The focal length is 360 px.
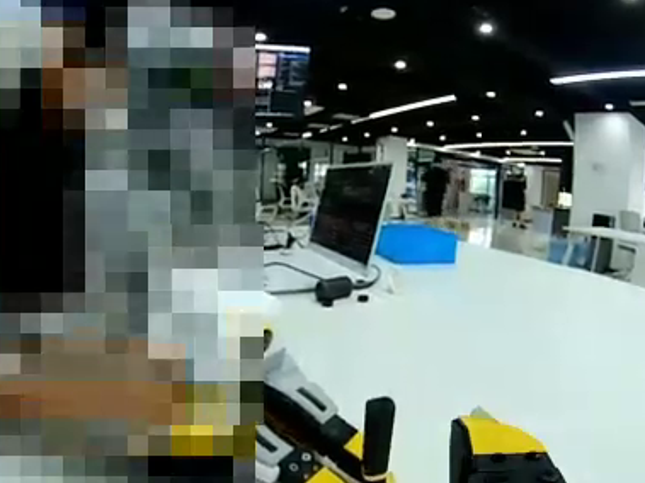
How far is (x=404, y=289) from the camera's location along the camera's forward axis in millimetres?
731

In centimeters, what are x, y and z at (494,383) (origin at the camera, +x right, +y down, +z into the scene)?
(19.7, 16.7, 36.1)

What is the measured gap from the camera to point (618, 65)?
2696 millimetres

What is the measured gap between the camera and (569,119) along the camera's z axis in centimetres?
474.3

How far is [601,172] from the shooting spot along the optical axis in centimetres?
421.6

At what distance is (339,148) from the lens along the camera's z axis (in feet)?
17.514

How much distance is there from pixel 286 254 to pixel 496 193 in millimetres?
5163

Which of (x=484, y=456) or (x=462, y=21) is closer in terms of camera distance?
(x=484, y=456)

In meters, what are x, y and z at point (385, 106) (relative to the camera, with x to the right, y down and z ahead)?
(0.914, -2.037, 5.069)

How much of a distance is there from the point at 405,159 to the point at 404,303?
4926mm

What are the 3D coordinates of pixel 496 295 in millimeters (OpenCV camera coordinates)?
(370, 116, 702)

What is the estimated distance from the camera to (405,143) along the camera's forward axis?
17.160ft

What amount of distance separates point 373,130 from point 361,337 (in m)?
5.124

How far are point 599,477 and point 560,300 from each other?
1.863 feet

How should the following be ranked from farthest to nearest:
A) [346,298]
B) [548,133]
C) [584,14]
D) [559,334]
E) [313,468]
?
[548,133], [584,14], [346,298], [559,334], [313,468]

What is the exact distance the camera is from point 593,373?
0.350 m

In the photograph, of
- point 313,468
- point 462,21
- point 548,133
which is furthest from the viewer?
point 548,133

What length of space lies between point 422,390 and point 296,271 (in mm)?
517

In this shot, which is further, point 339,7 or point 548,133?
point 548,133

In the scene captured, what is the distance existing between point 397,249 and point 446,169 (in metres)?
4.707

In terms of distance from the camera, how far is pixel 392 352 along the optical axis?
450 millimetres

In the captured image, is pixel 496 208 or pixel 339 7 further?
pixel 496 208

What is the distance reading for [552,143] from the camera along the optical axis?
4954 mm
